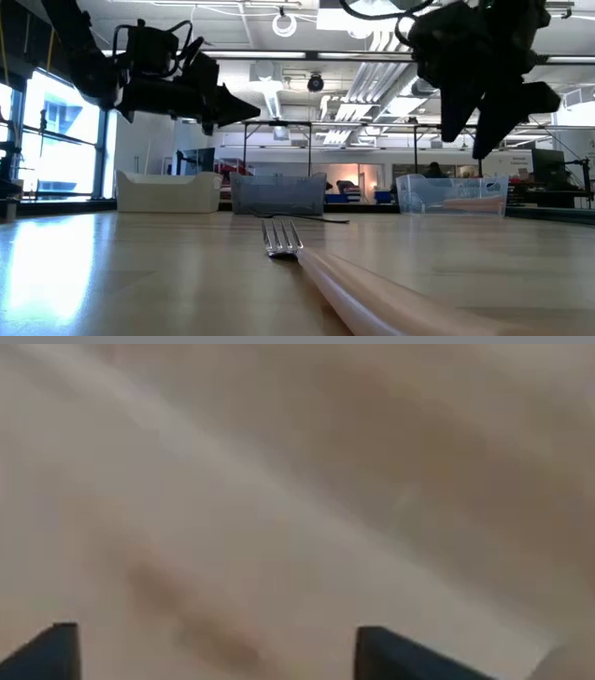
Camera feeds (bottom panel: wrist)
- How far does pixel (78, 430) lie from the point of view of this shot?
a. 19.0 cm
b. 27.4 cm
- a.
- Kindly provide the distance between pixel (78, 430) and pixel (307, 537).
a. 4.4 cm
b. 7.4 cm
c. 1.6 cm
d. 2.7 cm
- b.
- Straight-line distance, pixel (281, 511) to pixel (543, 395)?
a. 15.7 cm
b. 7.1 cm
- b.
- How far away from the viewer does pixel (125, 502) sit?
a. 40.6 cm
b. 19.1 cm
c. 4.2 cm
d. 9.0 cm
- b.
- If I'm looking through this camera, how far away is pixel (307, 537)?
a. 7.1 cm
b. 4.4 cm
c. 18.8 cm
d. 11.5 cm
- c.
- Give me the depth of pixel (543, 395).
a. 36.2 cm
b. 18.1 cm
- b.
